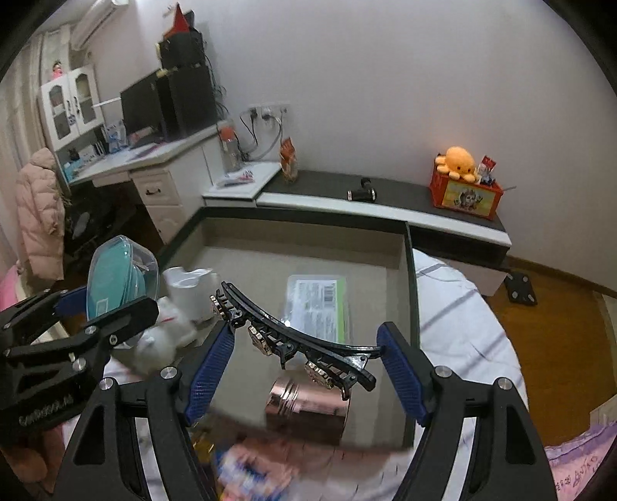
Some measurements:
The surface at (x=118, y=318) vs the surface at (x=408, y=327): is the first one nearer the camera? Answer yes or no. Yes.
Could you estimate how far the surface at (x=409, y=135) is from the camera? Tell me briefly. Roughly 36.4 in from the viewpoint.
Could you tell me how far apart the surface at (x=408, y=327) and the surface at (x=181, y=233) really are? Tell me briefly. Approximately 11.1 in.
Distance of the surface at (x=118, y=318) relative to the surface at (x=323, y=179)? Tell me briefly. Best guess: 45.1 in.
